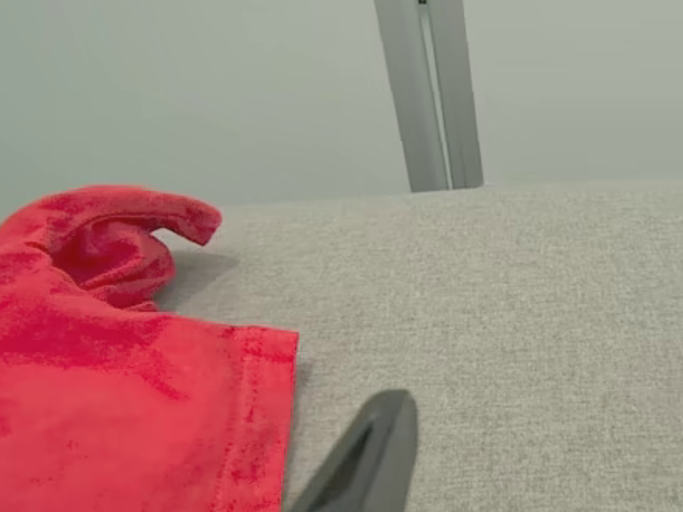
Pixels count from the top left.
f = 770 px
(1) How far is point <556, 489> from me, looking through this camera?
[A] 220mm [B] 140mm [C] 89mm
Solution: [A] 220mm
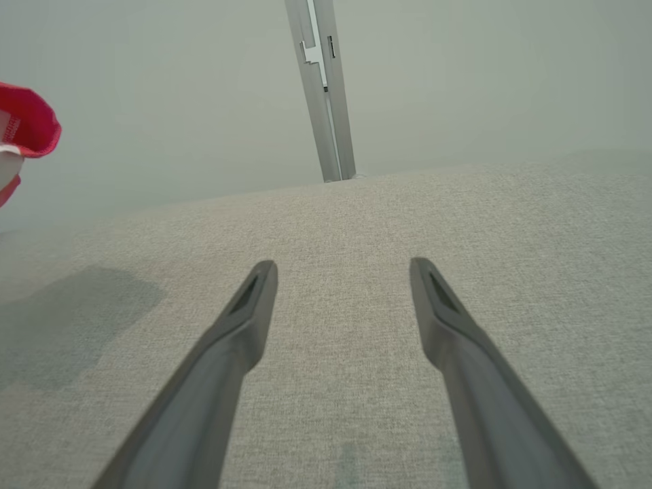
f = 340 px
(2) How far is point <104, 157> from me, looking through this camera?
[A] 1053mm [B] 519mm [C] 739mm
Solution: [C] 739mm
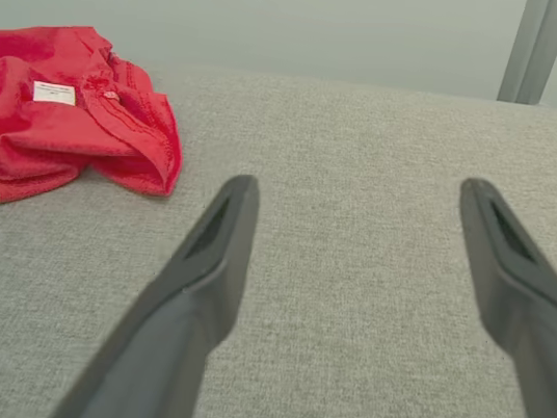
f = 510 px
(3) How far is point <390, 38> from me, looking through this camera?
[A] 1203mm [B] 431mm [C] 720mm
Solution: [C] 720mm
